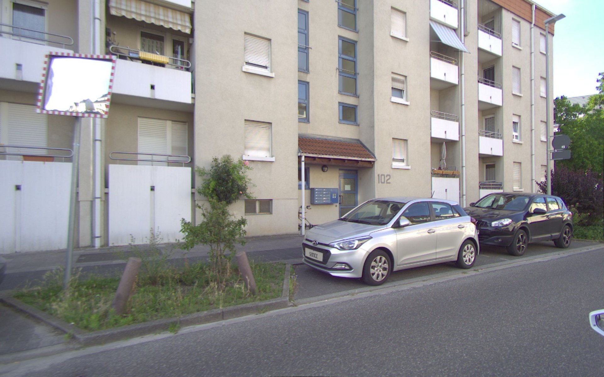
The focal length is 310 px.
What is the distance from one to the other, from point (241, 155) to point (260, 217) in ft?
6.78

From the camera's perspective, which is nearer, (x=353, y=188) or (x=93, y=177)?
(x=93, y=177)

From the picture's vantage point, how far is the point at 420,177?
1431 cm

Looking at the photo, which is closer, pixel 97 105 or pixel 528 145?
pixel 97 105

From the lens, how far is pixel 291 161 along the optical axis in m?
10.9

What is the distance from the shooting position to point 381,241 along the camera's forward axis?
5.32 meters

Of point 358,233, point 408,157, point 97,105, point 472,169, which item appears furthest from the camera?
point 472,169

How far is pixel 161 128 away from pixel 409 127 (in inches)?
401

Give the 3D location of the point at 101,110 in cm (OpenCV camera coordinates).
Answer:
(-294, -112, 449)

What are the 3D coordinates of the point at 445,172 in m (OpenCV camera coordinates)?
(6.95, -0.89, 15.18)

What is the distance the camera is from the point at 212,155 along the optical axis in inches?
373

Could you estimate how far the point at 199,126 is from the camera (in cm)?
931

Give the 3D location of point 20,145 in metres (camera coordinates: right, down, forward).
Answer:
(-7.56, -1.17, 8.25)

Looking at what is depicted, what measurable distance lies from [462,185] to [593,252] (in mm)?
7536

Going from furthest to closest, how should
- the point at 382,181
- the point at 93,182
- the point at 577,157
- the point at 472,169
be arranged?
1. the point at 577,157
2. the point at 472,169
3. the point at 382,181
4. the point at 93,182

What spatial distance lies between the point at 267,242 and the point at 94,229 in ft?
14.5

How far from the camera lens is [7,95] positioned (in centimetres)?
802

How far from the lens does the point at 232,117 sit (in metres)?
9.81

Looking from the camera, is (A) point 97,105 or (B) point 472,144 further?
(B) point 472,144

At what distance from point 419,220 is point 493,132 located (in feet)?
49.5

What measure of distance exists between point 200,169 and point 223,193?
3.23 ft

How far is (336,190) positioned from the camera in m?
12.8

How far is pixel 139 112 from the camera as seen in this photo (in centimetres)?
959
